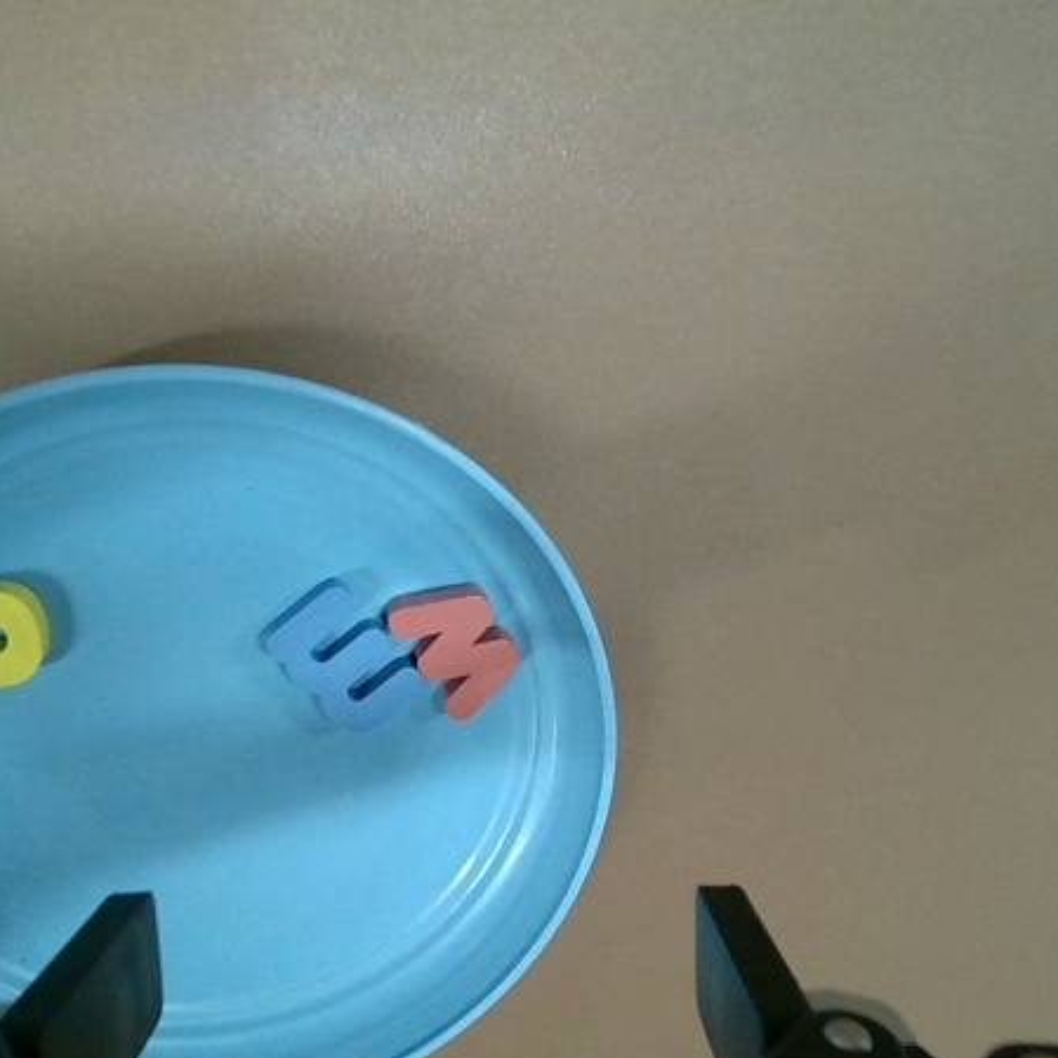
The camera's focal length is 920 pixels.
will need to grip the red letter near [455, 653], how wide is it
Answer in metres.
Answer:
Something like 0.023 metres.
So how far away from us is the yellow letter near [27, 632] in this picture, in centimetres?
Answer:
Maybe 20.2 centimetres.
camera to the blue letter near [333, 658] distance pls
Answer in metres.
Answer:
I'd say 0.222 metres.
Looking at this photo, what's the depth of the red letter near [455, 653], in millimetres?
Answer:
Roughly 226 millimetres from the viewpoint.
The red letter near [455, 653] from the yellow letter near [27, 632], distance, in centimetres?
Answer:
It's about 9.8 centimetres.
